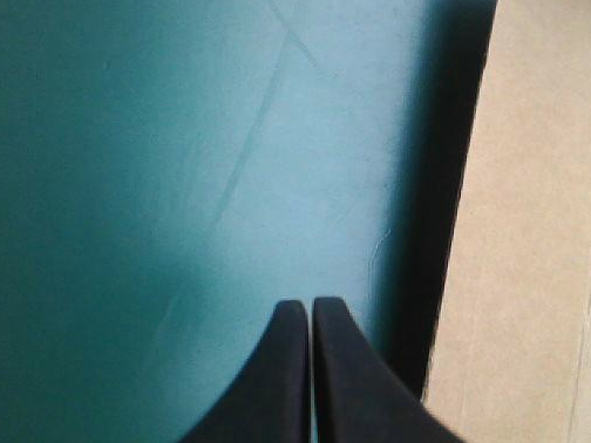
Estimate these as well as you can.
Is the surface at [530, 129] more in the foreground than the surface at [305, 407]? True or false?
false
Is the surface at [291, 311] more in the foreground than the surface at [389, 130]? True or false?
true
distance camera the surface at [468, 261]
256 mm
